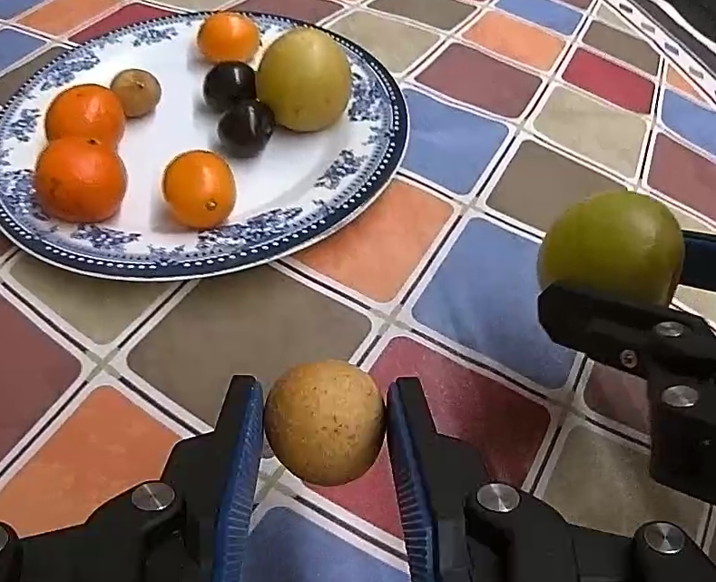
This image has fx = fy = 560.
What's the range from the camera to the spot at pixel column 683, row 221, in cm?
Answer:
Looks like 26.6 cm.
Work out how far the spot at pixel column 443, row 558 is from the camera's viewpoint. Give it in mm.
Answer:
71 mm or so.
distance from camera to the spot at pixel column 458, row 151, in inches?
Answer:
It's roughly 10.8 in from the lens.
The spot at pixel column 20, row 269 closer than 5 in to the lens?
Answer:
No.
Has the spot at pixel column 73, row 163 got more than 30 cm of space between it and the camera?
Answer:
No.
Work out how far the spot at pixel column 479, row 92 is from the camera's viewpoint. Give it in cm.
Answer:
The depth is 31.2 cm.
